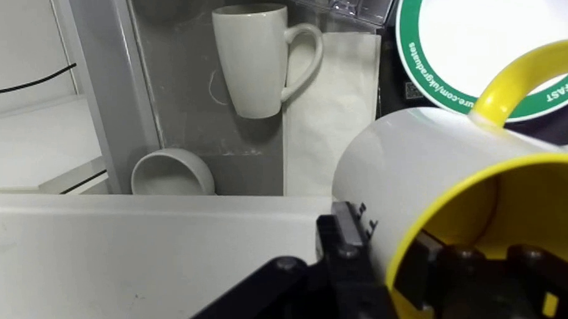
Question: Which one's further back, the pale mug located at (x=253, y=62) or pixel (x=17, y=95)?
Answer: pixel (x=17, y=95)

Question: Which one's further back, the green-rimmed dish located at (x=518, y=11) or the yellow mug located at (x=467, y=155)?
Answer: green-rimmed dish

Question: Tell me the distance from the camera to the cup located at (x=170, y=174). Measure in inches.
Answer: 20.4

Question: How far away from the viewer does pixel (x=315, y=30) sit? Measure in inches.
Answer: 15.9

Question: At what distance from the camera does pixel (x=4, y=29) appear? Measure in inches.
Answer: 41.0

